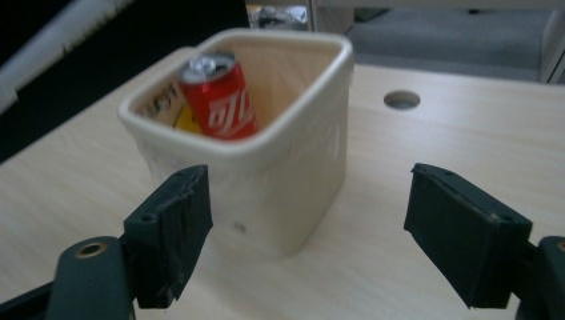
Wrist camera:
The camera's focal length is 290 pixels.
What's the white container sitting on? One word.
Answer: Table
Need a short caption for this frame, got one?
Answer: Red can in a white bin
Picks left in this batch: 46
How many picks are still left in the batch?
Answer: 46 picks
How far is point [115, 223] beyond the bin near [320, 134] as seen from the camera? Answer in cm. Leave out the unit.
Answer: 11.8
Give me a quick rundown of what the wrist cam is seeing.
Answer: A cream-white open container stands on a light wood-look surface, with a red can and something yellowish inside it. Two dark gripper fingers are open in the foreground. There's a round hole in the surface off to the right, and a grey area in the background.
